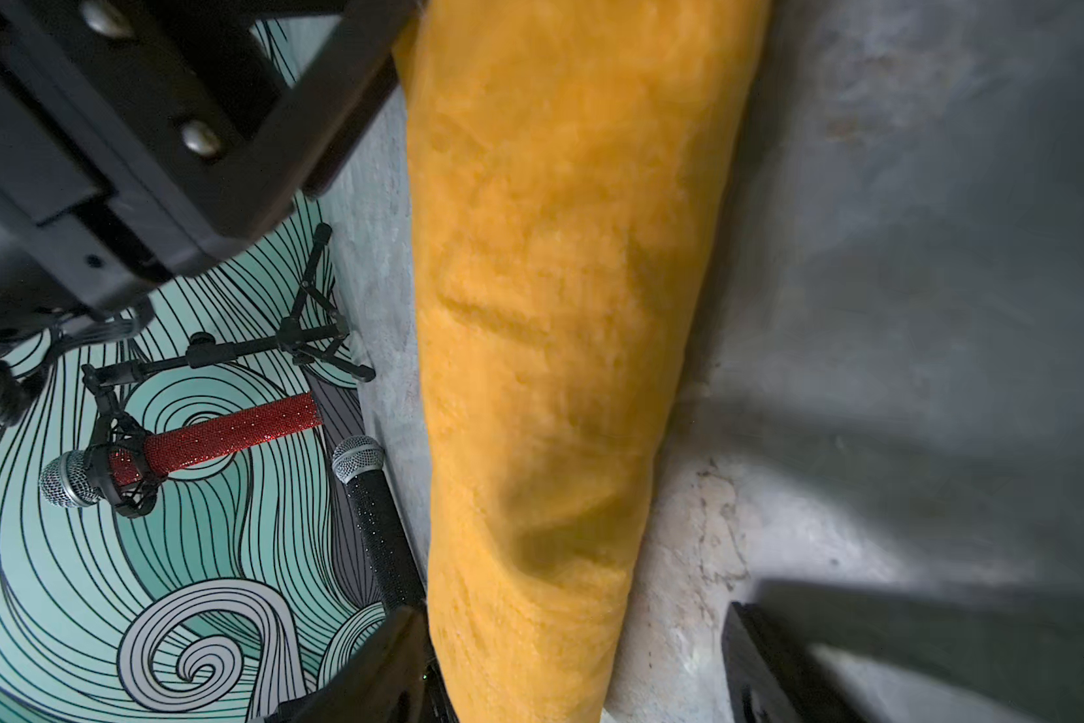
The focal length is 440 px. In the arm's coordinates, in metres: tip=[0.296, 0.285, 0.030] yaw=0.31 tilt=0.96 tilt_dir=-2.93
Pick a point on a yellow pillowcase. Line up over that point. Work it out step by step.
Yellow pillowcase: at (577, 99)
Where the gripper would land: (614, 599)
Error right in the image ≈ -0.005 m
Error up in the image ≈ 0.095 m
Image right, in the arm's axes = (cos(yaw), sin(yaw)) = (cos(0.31), sin(0.31)) = (0.952, 0.305)
Image up, in the arm's axes = (-sin(yaw), cos(yaw)) = (-0.305, 0.952)
Move = error right × image right + error up × image up = -0.005 × (0.952, 0.305) + 0.095 × (-0.305, 0.952) = (-0.034, 0.089) m
Target = tip + move = (0.296, 0.285) + (-0.034, 0.089) = (0.262, 0.374) m
Length of the move = √((-0.034)² + 0.089²) = 0.095 m
Lined up already (within 0.02 m)? 0.095 ≥ 0.02, so no
